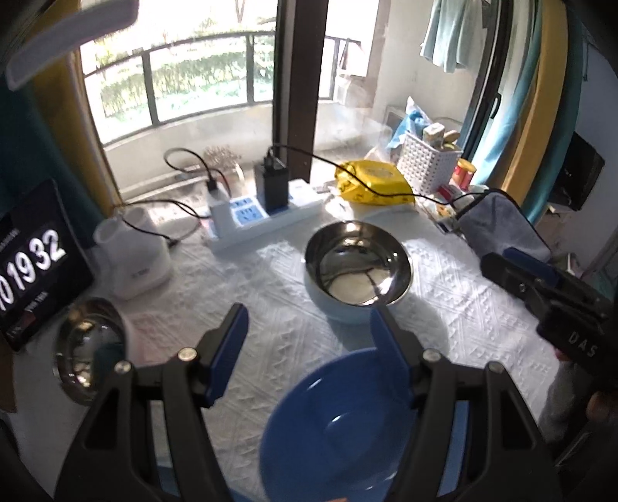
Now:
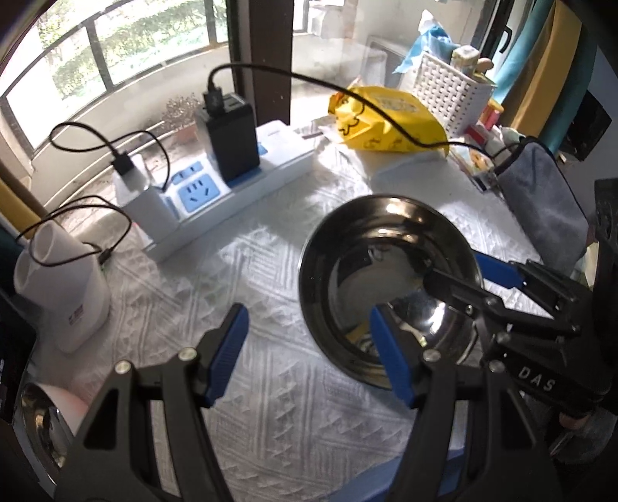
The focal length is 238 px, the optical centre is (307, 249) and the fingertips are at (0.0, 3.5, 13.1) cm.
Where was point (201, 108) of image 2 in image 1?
[259, 164]
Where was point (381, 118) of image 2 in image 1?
[363, 181]
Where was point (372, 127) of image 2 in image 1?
[357, 186]
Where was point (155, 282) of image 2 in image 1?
[211, 262]
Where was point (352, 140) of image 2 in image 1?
[345, 194]
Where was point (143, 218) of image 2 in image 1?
[218, 218]
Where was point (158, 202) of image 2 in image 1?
[229, 212]
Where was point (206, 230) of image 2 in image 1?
[252, 237]
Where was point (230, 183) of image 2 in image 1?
[269, 212]
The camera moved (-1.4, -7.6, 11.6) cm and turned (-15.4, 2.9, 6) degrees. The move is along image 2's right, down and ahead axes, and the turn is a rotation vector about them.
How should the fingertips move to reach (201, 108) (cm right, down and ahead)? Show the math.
Same point in image 1: (259, 164)
Lens distortion: too large to triangulate
Depth ≈ 14.3 cm
Right of the camera ≈ -8.0 cm
Down from the camera ≈ -10.6 cm
Offset = (right, down, depth) - fingertips = (-8.0, -10.6, 14.3) - (0.0, 3.5, 13.1) = (-8.0, -14.1, 1.2) cm
Between the fingers? no
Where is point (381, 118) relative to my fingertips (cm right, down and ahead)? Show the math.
Same point in image 1: (363, 181)
Lens distortion: too large to triangulate
Depth ≈ 19.3 cm
Right of the camera ≈ 7.1 cm
Down from the camera ≈ -12.4 cm
Offset = (right, down, depth) - fingertips = (7.1, -12.4, 19.3) - (0.0, 3.5, 13.1) = (7.1, -15.9, 6.2) cm
Between the fingers? no
